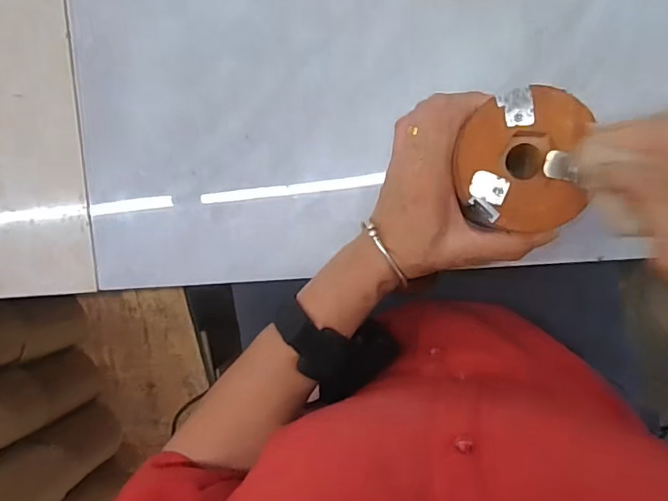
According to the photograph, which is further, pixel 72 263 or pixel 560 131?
pixel 72 263

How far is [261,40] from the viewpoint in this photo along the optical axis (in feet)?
1.22

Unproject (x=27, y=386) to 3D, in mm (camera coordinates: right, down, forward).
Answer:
(-365, 163, 592)

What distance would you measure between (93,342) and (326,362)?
0.53m

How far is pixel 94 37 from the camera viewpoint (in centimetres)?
39.8

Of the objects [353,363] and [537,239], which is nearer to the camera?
[537,239]

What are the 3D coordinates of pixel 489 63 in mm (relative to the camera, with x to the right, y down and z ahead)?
(118, -141, 346)

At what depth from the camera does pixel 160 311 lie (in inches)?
27.33

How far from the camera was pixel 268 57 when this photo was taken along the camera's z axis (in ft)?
1.22

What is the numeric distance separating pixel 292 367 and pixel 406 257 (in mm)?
105

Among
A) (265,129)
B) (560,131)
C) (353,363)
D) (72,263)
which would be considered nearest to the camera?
(560,131)

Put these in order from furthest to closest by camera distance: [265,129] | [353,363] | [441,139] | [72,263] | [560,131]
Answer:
[72,263], [265,129], [353,363], [441,139], [560,131]

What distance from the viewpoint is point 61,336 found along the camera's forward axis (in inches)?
26.57

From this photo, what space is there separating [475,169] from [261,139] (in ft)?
0.62

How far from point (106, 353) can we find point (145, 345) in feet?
0.21

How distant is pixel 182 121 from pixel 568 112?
0.934 ft

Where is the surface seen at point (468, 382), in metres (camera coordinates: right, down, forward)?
(0.081, 0.079, 0.277)

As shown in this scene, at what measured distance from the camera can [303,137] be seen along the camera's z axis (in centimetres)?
37.5

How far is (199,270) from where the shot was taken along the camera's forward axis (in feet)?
1.29

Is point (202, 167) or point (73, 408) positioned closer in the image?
point (202, 167)

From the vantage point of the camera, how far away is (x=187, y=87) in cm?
38.3

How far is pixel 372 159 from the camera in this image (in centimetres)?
36.9

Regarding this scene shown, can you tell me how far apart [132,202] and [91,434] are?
43.9 cm
